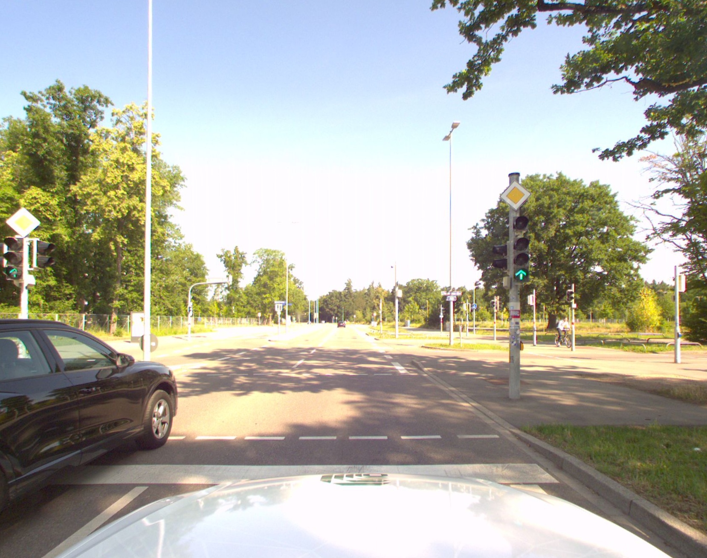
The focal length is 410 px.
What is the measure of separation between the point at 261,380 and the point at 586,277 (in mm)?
48483

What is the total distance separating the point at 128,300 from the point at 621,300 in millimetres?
55813

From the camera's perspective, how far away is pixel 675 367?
12.7 metres

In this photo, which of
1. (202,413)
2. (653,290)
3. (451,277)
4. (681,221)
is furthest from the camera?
(653,290)

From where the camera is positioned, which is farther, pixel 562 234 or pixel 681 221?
pixel 562 234

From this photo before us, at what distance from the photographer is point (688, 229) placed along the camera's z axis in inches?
975

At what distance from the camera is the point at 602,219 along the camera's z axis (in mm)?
48742

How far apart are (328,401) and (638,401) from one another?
551cm

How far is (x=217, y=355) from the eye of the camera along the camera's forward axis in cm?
1961

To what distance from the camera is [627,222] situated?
46642mm

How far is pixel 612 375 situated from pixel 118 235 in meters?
33.5

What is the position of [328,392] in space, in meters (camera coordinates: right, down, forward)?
(-0.53, 2.39, 8.56)

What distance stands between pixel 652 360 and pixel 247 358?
1630 centimetres

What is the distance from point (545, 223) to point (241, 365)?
1876 inches

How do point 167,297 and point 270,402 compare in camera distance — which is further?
point 167,297

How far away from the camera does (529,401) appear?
7.35 m

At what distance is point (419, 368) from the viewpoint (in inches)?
514

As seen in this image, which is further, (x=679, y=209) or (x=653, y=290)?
(x=653, y=290)

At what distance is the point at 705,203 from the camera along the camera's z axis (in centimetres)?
2446

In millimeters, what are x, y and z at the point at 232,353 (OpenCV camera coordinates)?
(-6160, 3737, 20581)

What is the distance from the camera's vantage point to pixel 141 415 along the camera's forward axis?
14.5ft

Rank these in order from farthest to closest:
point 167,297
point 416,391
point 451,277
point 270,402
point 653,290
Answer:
point 167,297, point 653,290, point 451,277, point 416,391, point 270,402

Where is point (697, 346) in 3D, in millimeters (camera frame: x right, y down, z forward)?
(18369, 3591, 22164)
